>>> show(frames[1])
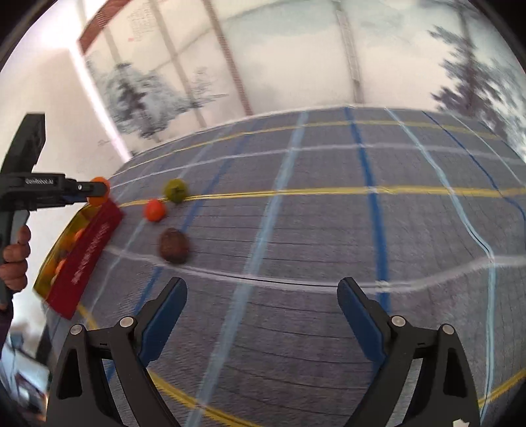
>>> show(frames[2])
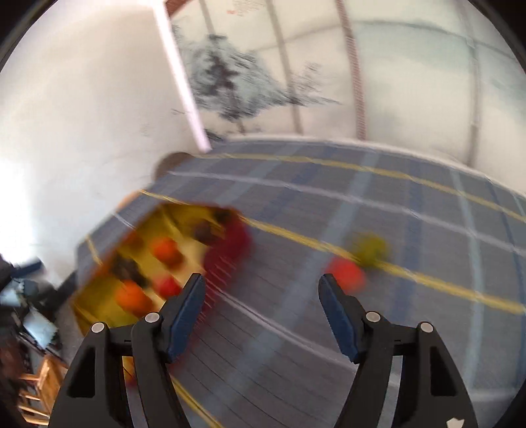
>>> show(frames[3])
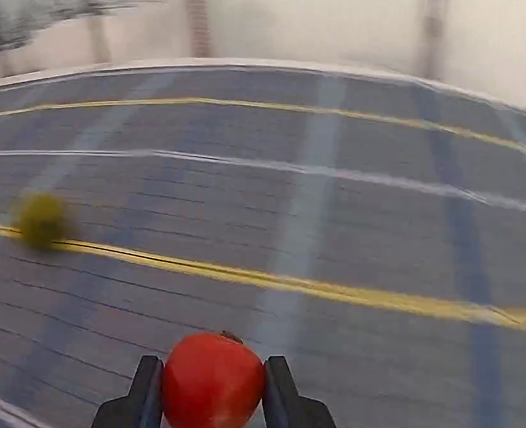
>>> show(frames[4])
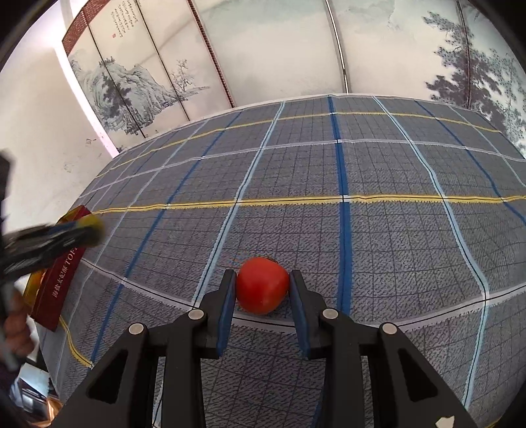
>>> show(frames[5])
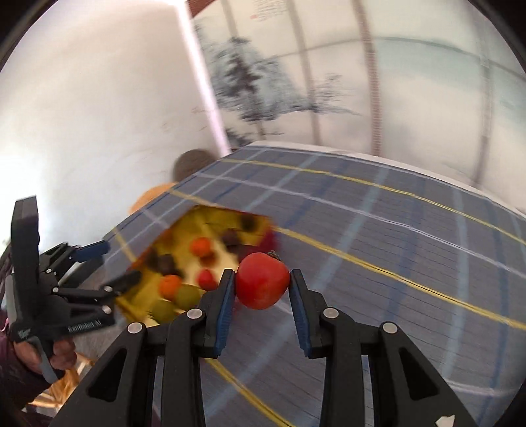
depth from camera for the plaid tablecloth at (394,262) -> approx. 9.5in
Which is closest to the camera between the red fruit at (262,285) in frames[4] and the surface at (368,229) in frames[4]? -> the red fruit at (262,285) in frames[4]
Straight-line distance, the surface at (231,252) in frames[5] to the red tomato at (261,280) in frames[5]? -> approx. 9.2in
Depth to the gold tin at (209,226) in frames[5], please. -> approx. 15.6in
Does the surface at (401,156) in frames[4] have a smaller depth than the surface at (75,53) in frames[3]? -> yes
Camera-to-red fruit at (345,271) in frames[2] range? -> approx. 6.9in
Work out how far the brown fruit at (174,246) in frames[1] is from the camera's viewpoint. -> approx. 7.4in
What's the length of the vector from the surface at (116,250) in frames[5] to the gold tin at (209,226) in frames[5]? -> approx. 10.5in
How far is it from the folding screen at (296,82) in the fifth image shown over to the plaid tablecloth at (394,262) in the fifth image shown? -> approx. 47.6in
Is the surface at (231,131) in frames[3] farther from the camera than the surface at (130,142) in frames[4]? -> no
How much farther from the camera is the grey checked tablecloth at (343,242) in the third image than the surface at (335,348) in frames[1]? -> 4.8in
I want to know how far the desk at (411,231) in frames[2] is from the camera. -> approx. 8.5in
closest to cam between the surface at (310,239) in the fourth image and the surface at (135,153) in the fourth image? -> the surface at (310,239) in the fourth image
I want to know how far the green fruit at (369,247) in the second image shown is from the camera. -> approx. 7.2in
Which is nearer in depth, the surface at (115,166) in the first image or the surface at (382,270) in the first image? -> the surface at (382,270) in the first image
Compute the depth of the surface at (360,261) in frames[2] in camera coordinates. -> approx. 7.5in
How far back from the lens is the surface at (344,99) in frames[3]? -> approx. 15.7in
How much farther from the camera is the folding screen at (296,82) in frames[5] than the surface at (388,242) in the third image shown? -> 31.1in
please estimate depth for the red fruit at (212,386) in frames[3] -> approx. 3.8in
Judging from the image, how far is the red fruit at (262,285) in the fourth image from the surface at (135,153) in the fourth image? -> approx. 25.6in
